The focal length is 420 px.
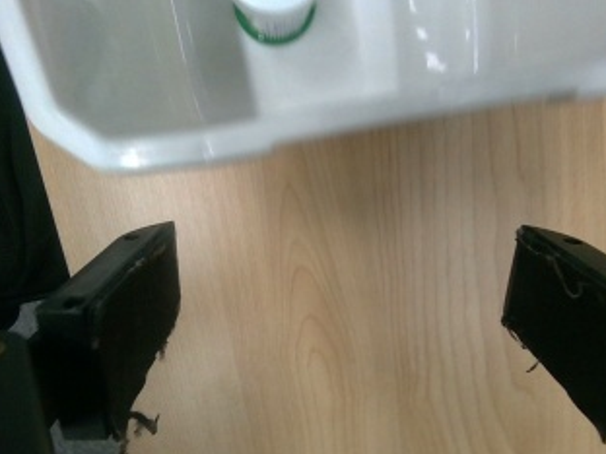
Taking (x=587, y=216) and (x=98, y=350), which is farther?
(x=587, y=216)

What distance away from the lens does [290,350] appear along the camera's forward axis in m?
0.244

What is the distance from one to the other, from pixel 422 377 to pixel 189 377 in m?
0.138

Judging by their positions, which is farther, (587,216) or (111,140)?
(587,216)

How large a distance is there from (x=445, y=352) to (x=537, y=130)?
0.445 feet

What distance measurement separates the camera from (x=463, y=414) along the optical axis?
0.854ft

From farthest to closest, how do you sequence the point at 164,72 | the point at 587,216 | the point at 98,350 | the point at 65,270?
the point at 65,270 → the point at 587,216 → the point at 164,72 → the point at 98,350

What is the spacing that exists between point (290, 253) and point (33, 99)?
0.500 feet

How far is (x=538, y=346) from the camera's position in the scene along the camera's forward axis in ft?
0.291

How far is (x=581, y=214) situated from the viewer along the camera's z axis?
240mm

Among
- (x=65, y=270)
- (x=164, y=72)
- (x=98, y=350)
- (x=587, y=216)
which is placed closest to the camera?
(x=98, y=350)

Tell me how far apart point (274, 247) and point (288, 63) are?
97 millimetres

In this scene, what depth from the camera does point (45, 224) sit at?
25.6cm

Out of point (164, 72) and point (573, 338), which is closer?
point (573, 338)

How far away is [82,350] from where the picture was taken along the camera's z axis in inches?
2.51

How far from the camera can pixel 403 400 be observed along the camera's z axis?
256mm

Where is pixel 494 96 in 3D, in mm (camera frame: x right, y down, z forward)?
(101, -70, 224)

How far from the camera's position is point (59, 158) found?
21.7cm

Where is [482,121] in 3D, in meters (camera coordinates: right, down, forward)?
(0.096, -0.057, 0.227)

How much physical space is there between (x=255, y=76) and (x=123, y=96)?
68mm

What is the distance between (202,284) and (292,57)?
0.130m

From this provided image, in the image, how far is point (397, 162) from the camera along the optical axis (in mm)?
228

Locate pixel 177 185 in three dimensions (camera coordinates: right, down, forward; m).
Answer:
(-0.066, -0.022, 0.223)
